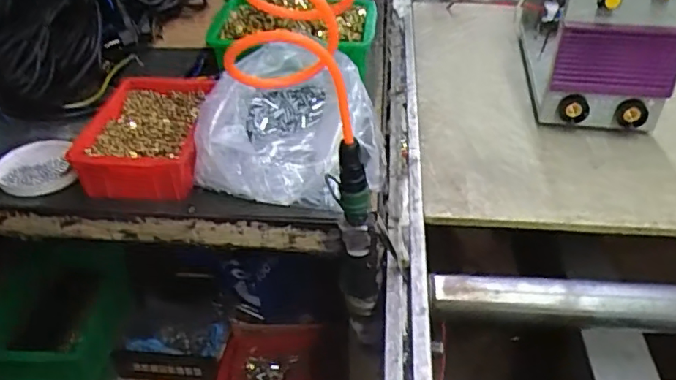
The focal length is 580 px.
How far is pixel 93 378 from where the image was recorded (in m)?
0.879

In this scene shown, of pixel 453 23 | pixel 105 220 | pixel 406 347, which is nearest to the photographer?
pixel 406 347

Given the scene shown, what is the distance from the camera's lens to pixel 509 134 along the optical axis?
786mm

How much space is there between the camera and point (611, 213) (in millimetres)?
651

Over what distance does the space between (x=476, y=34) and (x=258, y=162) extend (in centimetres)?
58.5

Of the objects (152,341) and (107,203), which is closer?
(107,203)

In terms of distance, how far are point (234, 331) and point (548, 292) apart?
52.3cm

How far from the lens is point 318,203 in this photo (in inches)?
25.49

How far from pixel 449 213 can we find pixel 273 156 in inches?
8.47

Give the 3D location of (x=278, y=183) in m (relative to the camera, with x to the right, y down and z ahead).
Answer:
(-0.066, -0.007, 0.641)

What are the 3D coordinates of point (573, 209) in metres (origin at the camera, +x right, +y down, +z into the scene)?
(0.274, 0.022, 0.668)

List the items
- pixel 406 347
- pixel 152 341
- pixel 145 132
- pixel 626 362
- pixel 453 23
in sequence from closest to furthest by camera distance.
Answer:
pixel 406 347, pixel 145 132, pixel 626 362, pixel 152 341, pixel 453 23

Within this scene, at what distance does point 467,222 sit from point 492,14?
2.034ft

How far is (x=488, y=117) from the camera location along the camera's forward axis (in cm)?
81.4

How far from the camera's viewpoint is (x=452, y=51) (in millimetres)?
990

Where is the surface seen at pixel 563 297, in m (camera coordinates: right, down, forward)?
(0.229, 0.109, 0.585)

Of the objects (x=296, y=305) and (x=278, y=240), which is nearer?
(x=278, y=240)

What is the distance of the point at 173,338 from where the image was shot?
3.119 feet

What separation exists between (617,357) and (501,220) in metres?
0.325

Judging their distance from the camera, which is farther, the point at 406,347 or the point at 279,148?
the point at 279,148

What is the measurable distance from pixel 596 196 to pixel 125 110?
59.1 cm

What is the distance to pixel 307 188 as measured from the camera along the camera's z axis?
63.6cm

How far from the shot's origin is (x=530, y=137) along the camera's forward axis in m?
0.785
